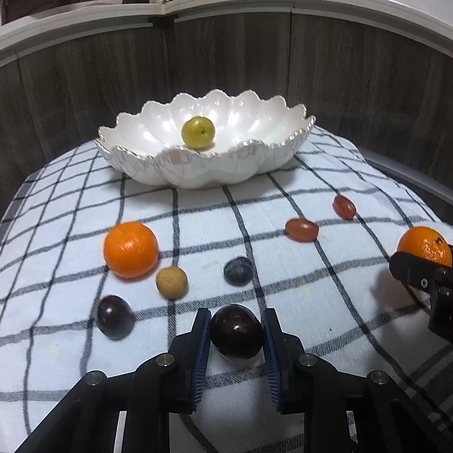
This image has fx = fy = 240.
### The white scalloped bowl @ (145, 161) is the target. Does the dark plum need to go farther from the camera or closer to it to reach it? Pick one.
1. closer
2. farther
2

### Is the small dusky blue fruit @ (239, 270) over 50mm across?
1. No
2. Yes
1

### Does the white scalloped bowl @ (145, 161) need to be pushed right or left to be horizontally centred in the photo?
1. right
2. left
1

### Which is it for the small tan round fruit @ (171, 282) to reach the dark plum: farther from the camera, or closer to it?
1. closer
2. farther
1

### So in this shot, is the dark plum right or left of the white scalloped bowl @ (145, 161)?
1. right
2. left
1

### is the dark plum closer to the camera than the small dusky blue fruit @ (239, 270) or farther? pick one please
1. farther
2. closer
2

